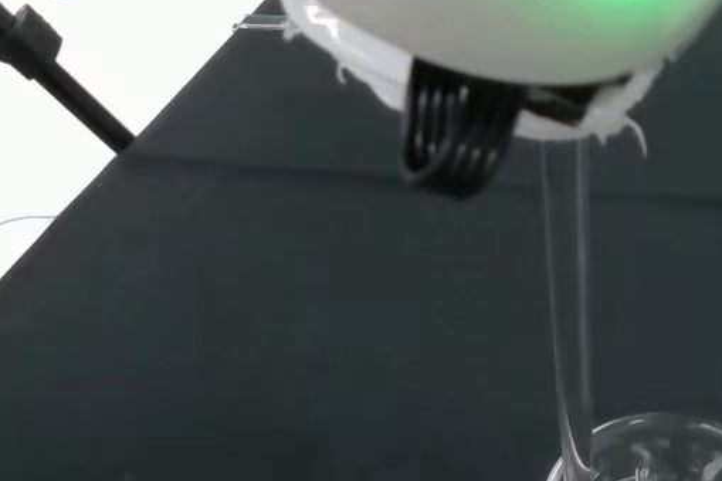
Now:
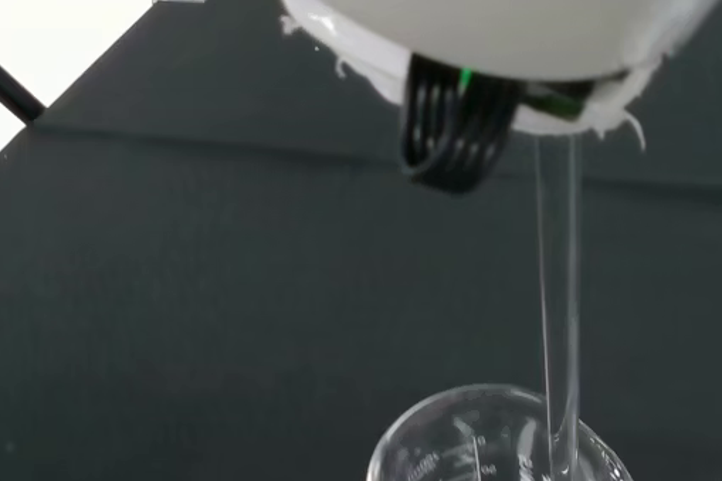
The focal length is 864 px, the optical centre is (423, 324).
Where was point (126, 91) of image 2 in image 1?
[213, 119]
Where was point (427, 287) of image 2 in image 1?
[538, 310]
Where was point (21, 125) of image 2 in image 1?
[113, 154]
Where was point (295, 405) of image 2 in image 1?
[412, 433]
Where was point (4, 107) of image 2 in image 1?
[94, 136]
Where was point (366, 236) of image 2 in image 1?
[469, 259]
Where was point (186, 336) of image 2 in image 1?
[293, 364]
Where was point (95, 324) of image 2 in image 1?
[201, 352]
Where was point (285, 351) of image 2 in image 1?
[396, 378]
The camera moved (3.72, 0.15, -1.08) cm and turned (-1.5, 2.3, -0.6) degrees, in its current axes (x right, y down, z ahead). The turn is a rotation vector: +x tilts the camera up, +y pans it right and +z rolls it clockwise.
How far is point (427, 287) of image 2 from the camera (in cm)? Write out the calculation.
In image 1: (538, 310)
Lens distortion: small
With the camera's turn undone = (538, 310) rotated by (1.5, -2.3, 0.6) degrees = (503, 288)
Shift in x = 503 - 427 = 76 px
Pixels from centre = 503 - 423 = 80 px
Depth = (focal length * move right - pixels from centre * move ahead) / shift = (864 * 3.72 - 80 * (-1.08)) / 76 = (3214.08 - (-86.4)) / 76 = 3300.48 / 76 = 43.4 cm
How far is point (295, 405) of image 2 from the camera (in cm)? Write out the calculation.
In image 1: (412, 433)
Lens distortion: small
With the camera's turn undone = (412, 433) rotated by (1.5, -2.3, 0.6) degrees = (376, 410)
Shift in x = 376 - 295 = 81 px
Pixels from centre = 376 - 423 = -47 px
Depth = (focal length * move right - pixels from centre * move ahead) / shift = (864 * 3.72 - (-47) * (-1.08)) / 81 = (3214.08 - 50.76) / 81 = 3163.32 / 81 = 39.1 cm
